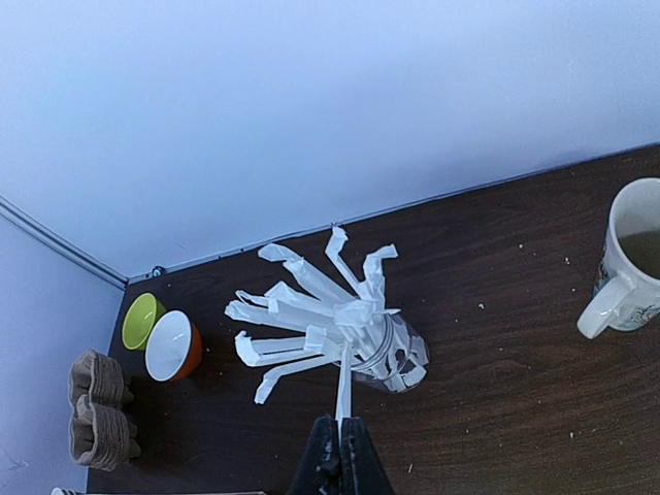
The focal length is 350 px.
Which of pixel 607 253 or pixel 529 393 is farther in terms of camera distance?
pixel 529 393

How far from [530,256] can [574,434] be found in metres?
0.202

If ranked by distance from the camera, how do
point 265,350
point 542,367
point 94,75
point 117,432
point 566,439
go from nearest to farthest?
point 265,350 < point 566,439 < point 542,367 < point 94,75 < point 117,432

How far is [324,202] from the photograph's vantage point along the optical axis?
1.658 feet

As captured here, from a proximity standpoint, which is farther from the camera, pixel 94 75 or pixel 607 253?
pixel 94 75

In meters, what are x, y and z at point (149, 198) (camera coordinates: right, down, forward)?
(-0.308, -0.077, 0.522)

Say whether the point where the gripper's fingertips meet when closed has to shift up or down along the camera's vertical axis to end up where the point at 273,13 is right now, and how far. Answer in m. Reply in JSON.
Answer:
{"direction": "up", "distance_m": 0.272}

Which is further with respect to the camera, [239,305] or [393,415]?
[393,415]

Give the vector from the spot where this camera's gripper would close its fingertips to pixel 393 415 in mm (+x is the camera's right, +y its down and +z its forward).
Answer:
(62, 129, 252)

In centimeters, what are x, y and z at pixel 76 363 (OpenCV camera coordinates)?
(-49.3, 22.7, 51.7)

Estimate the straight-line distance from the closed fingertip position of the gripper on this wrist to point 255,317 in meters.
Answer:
0.132

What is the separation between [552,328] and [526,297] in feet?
0.150

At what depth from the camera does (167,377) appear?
45.3 cm

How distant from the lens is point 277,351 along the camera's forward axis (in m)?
0.214

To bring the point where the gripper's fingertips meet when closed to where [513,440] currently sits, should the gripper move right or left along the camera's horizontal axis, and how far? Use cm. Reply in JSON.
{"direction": "right", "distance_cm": 17.1}

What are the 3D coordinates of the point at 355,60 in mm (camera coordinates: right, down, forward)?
(21, -185, 318)

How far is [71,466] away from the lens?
20.87 inches

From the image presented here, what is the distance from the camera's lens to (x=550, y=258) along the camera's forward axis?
34.3 cm

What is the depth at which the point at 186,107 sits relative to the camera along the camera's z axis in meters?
0.373

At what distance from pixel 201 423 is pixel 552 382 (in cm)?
46.7

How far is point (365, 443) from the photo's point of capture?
7.5 cm

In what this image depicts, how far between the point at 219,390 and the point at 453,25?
546 mm

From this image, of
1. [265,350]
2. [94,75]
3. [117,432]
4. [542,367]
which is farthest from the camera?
[117,432]

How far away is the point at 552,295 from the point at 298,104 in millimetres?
348

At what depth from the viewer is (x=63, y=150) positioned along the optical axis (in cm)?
42.6

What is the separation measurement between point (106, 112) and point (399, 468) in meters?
0.554

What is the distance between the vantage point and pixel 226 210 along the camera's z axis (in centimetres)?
53.9
